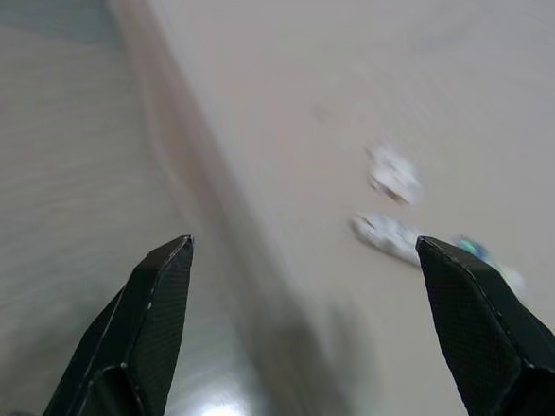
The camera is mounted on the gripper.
Please report the distance between the lens and point (15, 342). -> 0.816 meters
Is the white tube at pixel (389, 236) further back in the scene than point (160, 334)? Answer yes or no. -> yes
Which one's nearer, point (26, 272) or point (100, 391)? -> point (100, 391)
What distance separates point (132, 303) from the camera? -> 0.078 meters
